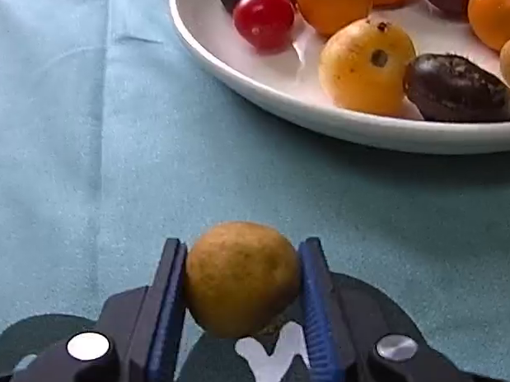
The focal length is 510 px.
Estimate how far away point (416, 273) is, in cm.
15.1
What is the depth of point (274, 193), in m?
0.185
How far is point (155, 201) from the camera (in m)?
0.190
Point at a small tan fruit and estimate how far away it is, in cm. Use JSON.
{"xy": [242, 278], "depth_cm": 10.6}
